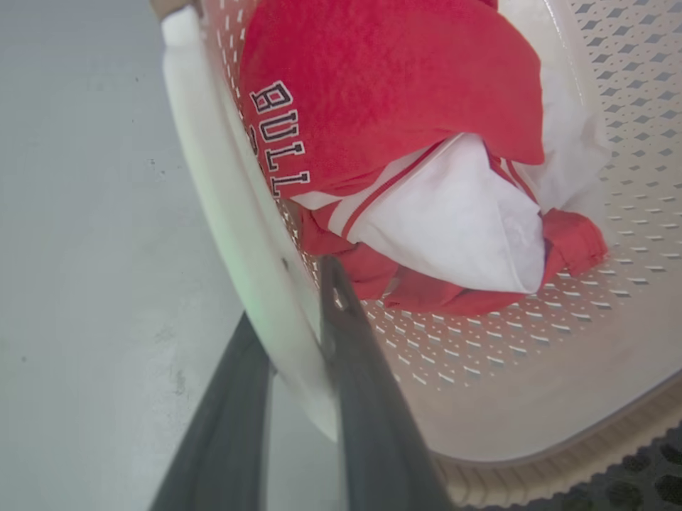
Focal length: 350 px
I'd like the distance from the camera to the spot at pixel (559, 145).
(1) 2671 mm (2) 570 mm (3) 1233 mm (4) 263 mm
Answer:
(4) 263 mm
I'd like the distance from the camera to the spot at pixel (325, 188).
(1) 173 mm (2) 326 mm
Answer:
(1) 173 mm
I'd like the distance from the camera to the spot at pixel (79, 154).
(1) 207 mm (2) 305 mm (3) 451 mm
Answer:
(1) 207 mm
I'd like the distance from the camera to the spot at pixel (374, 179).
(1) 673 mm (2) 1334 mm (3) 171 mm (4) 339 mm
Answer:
(3) 171 mm
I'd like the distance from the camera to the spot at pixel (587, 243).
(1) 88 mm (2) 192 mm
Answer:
(2) 192 mm
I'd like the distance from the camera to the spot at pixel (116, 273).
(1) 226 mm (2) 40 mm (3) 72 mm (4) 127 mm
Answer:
(1) 226 mm
